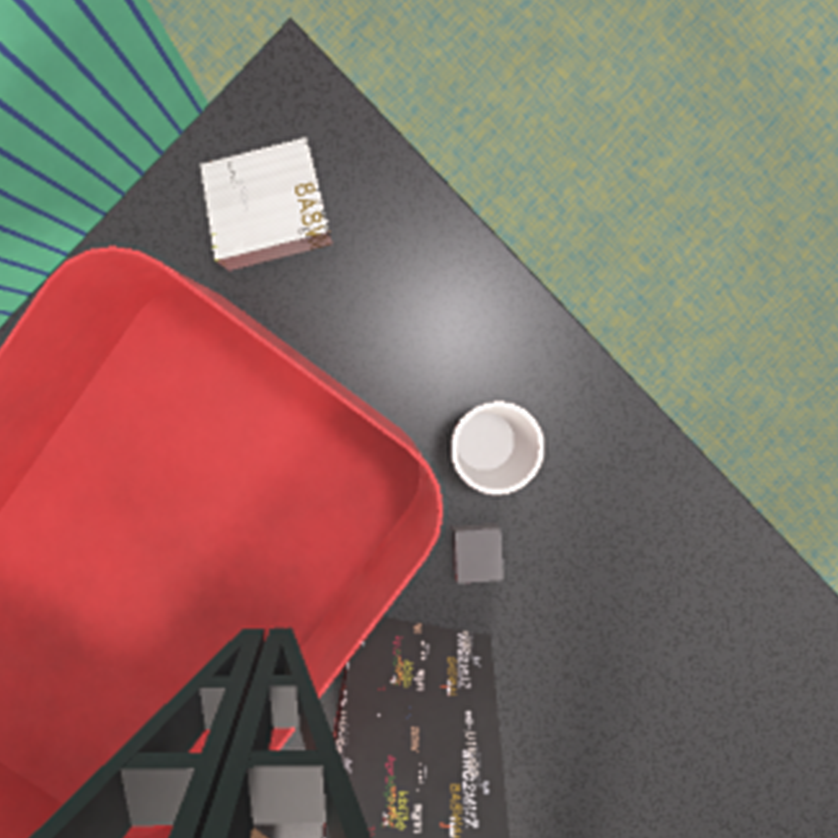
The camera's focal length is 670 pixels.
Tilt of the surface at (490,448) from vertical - 89 deg
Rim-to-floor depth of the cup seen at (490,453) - 4.4 cm
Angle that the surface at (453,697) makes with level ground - 63 deg
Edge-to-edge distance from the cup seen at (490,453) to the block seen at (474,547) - 3.4 cm
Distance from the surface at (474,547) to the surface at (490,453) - 6.1 cm
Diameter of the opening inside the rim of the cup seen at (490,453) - 5.0 cm
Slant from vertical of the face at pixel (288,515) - 90 deg
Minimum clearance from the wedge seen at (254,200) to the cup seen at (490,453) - 13.4 cm
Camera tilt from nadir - 6 deg
